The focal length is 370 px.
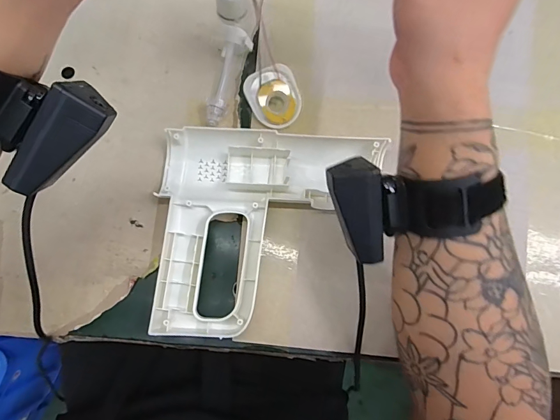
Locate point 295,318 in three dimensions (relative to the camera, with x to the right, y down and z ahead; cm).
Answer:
(1.3, 9.9, 33.9)

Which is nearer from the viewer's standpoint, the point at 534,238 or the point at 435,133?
the point at 435,133

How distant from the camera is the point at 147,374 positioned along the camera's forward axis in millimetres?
419

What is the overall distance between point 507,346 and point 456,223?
81mm

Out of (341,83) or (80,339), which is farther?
(341,83)

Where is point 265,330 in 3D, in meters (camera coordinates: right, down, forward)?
(-0.014, 0.109, 0.336)

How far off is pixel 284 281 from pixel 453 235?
6.26 inches

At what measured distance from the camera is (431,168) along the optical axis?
22.7cm

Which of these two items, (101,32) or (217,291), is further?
(101,32)

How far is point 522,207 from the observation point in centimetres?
37.8

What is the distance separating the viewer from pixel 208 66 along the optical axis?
37.5 centimetres

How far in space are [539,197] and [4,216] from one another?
51.1 cm

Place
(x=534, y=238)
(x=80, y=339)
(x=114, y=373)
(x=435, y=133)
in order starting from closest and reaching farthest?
(x=435, y=133), (x=80, y=339), (x=534, y=238), (x=114, y=373)

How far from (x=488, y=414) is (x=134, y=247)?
0.297 meters

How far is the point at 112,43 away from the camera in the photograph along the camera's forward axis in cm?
37.6

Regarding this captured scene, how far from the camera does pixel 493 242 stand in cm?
23.0

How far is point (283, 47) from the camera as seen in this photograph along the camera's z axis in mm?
381

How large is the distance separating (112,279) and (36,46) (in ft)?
0.719

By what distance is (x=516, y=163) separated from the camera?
385 mm

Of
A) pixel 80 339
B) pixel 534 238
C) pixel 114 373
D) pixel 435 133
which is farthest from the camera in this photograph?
pixel 114 373

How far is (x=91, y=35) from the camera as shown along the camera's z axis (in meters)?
0.371

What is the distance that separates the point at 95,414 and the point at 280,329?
0.237 m

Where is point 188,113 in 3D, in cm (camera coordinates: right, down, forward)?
(-9.3, -9.7, 36.6)
